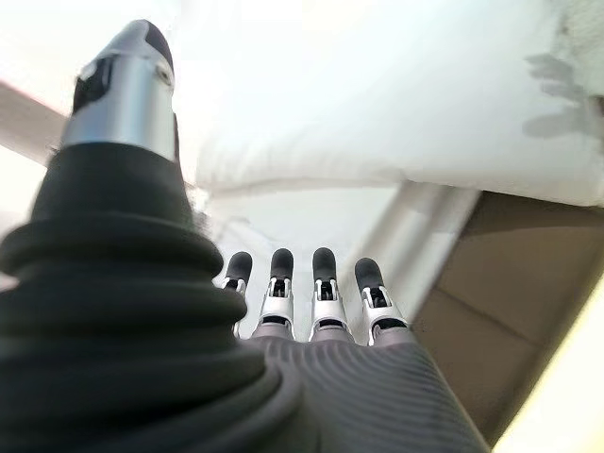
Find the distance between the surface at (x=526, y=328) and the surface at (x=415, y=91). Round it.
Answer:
39 cm.
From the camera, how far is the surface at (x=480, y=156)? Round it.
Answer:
38 cm.
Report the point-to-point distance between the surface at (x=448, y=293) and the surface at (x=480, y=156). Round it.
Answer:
24 cm.
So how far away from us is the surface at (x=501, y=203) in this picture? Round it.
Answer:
47 cm.
